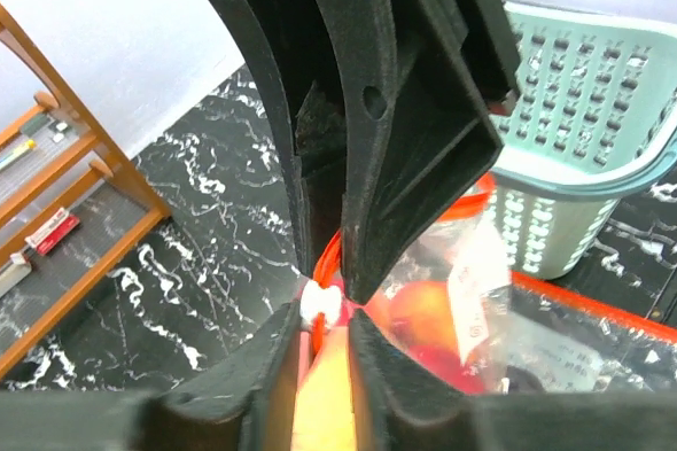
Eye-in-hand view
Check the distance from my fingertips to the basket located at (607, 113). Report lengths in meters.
Looks like 0.423 meters.
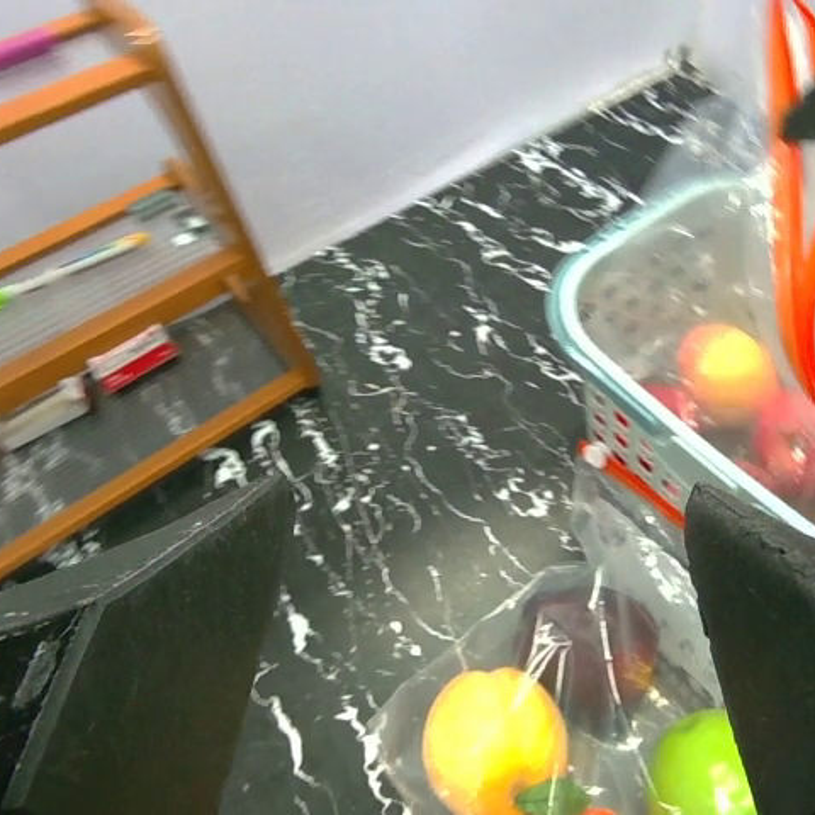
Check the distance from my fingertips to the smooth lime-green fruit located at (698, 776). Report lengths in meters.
Looks like 0.250 meters.
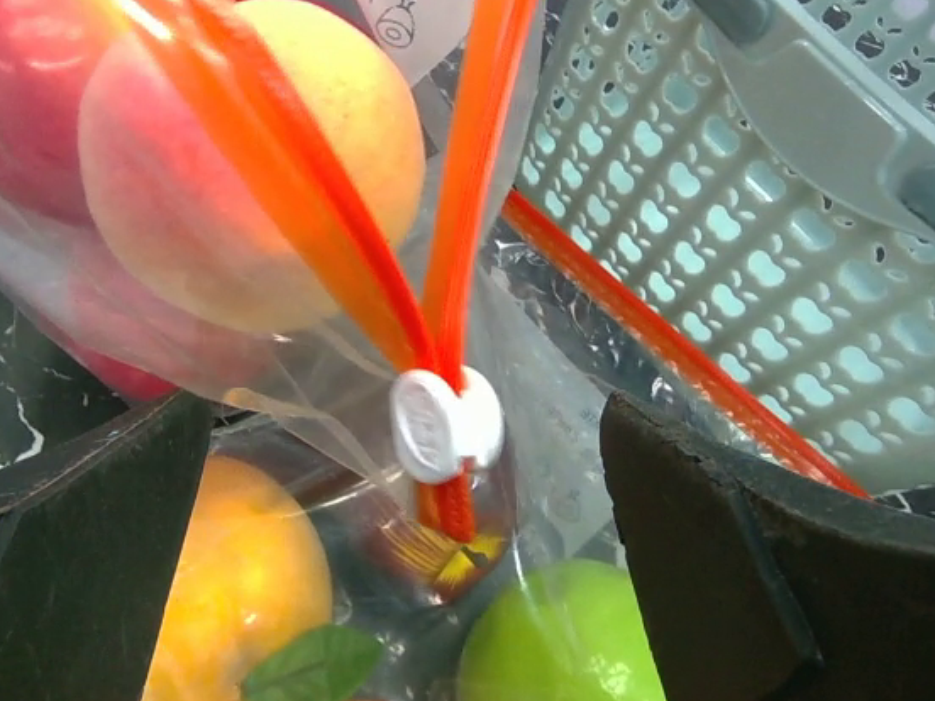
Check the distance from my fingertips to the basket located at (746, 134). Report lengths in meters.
Looks like 0.157 meters.
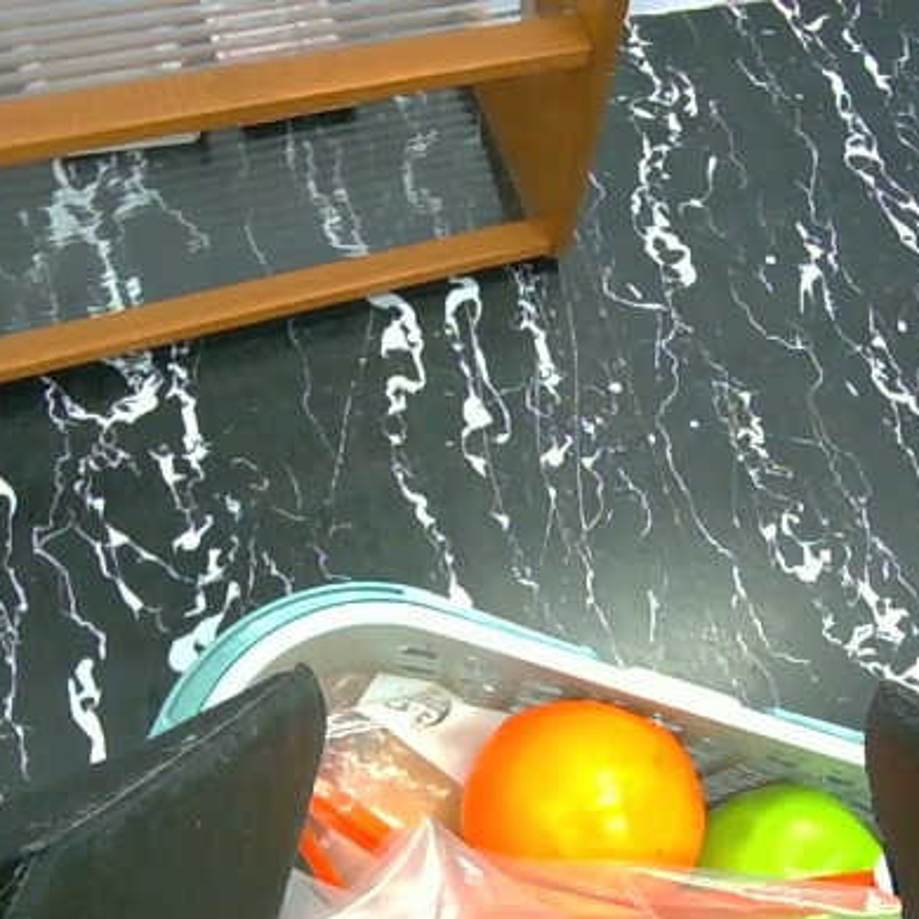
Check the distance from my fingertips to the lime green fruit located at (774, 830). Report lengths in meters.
Looks like 0.187 meters.
